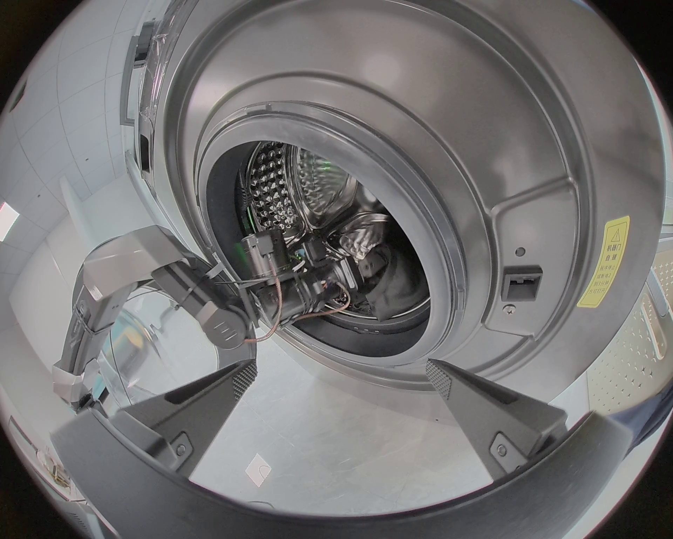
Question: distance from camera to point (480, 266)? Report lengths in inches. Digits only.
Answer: 3.3

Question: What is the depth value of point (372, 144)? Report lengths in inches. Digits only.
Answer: 2.9

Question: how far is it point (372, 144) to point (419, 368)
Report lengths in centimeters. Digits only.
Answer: 23.7

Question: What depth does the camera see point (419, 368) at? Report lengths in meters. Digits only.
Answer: 0.197

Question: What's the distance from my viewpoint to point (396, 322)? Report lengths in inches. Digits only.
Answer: 10.0

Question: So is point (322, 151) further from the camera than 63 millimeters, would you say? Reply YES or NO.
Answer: YES

